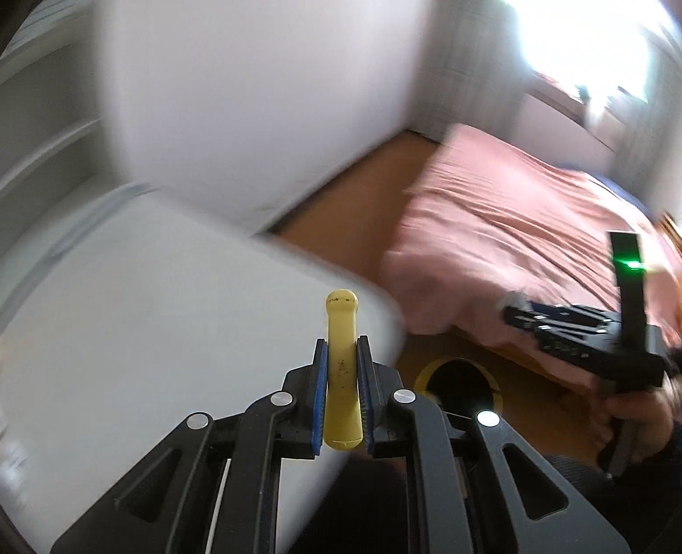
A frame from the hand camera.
Checking: how far is the white desk at (x=139, y=323) from my camera right now?
0.185 m

Of the surface at (x=278, y=106) and the surface at (x=421, y=62), which lies nearer to the camera?
the surface at (x=278, y=106)

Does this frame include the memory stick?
no

From where this photo was taken, how far away is the yellow plastic stick?
0.124 m

So how far away from us is the surface at (x=361, y=358) in this picture?
0.102 m

